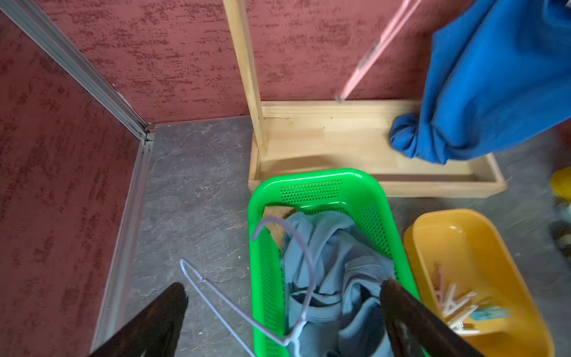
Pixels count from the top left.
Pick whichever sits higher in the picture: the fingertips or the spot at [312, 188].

The spot at [312, 188]

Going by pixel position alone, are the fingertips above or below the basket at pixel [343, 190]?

Below

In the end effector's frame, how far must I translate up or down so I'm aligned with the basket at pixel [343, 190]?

0.139 m down

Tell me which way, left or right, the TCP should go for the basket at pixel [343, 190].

Right

